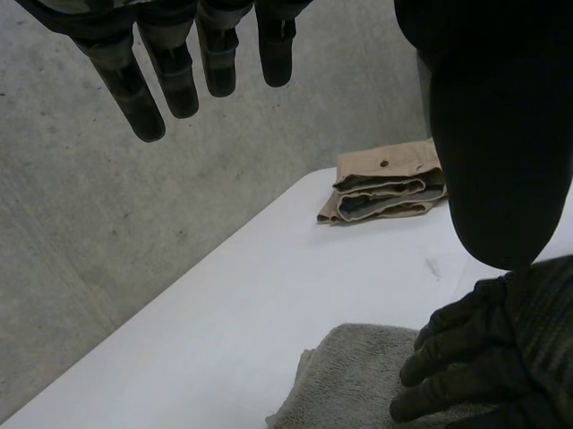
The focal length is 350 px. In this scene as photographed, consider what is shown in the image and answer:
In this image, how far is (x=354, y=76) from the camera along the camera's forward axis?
4.057ft

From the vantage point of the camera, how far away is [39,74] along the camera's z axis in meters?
0.576

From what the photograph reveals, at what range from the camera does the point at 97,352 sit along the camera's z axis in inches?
23.46

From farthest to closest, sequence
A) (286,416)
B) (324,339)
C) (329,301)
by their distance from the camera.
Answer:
(329,301) > (324,339) > (286,416)

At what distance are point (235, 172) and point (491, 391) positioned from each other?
744 mm

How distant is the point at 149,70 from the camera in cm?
70.5

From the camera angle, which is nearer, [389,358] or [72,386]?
[389,358]

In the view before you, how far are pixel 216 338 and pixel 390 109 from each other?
4.025 ft

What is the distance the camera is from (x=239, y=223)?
2.811ft

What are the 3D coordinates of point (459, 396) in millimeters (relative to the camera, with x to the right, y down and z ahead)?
(92, 96, 187)

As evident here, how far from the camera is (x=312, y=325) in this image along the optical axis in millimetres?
418

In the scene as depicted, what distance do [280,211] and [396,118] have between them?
86.4cm

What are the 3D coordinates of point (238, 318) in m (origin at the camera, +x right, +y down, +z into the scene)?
(-0.069, 0.143, 0.497)

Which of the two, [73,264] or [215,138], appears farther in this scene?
[215,138]

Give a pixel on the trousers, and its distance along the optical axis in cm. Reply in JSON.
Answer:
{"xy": [385, 183], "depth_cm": 56.8}

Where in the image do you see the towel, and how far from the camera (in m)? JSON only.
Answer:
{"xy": [349, 376], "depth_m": 0.301}

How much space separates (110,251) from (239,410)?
428 millimetres

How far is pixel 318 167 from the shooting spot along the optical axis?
107.6 centimetres

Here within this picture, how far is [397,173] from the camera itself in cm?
55.0
